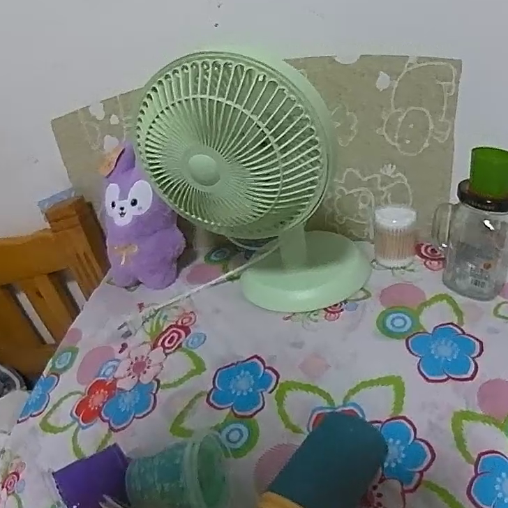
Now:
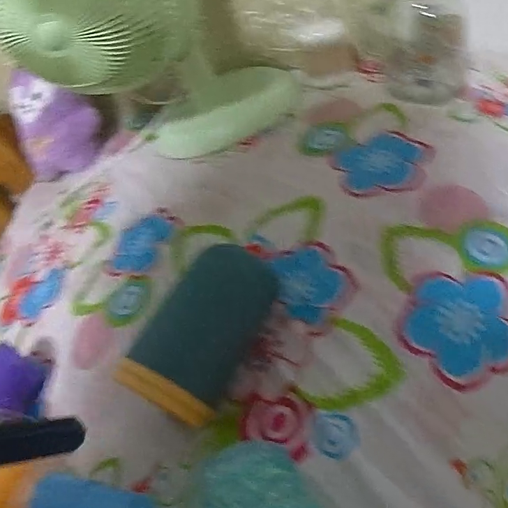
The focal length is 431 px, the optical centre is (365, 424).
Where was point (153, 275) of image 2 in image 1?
[257, 418]
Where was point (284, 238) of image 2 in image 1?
[375, 409]
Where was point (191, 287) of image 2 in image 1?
[326, 445]
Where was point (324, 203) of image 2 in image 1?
[405, 383]
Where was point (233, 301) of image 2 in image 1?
[360, 461]
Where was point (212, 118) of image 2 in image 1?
[300, 280]
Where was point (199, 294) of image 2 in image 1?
[335, 453]
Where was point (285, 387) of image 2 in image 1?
out of view
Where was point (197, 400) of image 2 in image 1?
out of view
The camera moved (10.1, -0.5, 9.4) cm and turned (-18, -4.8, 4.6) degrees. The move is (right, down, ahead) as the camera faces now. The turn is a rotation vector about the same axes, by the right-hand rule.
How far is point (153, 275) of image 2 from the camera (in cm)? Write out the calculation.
Match in image 1: (257, 418)
Lens distortion: too large to triangulate
Estimated depth ≈ 31.5 cm
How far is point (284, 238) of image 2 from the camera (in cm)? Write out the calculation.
Match in image 1: (375, 409)
Lens distortion: too large to triangulate
Estimated depth ≈ 30.3 cm
